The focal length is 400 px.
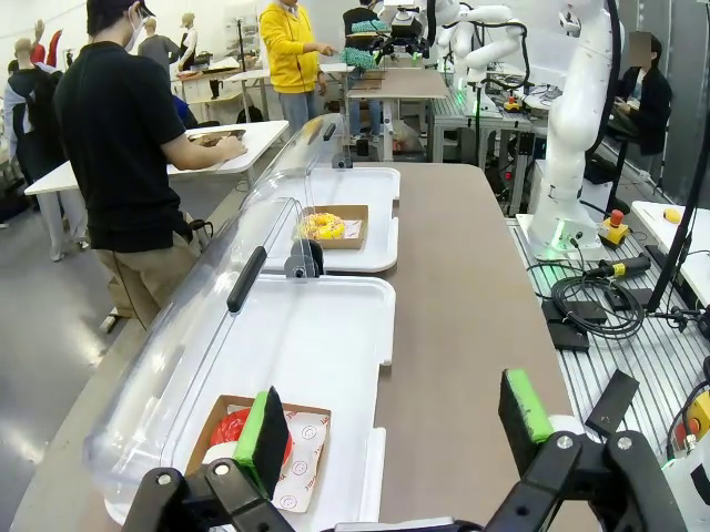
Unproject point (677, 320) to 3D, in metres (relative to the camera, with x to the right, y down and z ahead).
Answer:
(0.701, 0.106, 0.661)

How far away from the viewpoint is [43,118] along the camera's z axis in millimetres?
2046

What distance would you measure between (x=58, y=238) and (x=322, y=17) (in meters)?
3.08

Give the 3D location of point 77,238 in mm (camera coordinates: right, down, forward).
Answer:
(-2035, -242, 2474)

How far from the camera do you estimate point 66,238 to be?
8.326 feet

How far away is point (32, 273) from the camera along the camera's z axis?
2.29m

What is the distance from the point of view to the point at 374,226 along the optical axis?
81.7 centimetres

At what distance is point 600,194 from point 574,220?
1492 mm

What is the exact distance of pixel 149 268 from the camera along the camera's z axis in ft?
3.34

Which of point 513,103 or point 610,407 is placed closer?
point 610,407

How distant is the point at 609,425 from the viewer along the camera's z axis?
1.788ft

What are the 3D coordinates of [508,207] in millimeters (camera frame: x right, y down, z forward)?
(1047, -429, 2542)

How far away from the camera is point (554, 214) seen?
935 mm

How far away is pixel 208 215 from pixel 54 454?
1.88m

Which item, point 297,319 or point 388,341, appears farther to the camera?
point 297,319

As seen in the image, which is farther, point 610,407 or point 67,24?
point 67,24

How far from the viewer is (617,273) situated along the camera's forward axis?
33.47 inches

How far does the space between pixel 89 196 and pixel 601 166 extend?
2613 mm

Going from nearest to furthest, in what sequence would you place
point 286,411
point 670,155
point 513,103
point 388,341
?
point 286,411 < point 388,341 < point 513,103 < point 670,155

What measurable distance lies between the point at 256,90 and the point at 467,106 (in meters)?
2.20

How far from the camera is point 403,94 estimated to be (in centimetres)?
206.0

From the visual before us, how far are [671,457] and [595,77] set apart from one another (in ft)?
2.55

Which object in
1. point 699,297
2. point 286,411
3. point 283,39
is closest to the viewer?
point 286,411
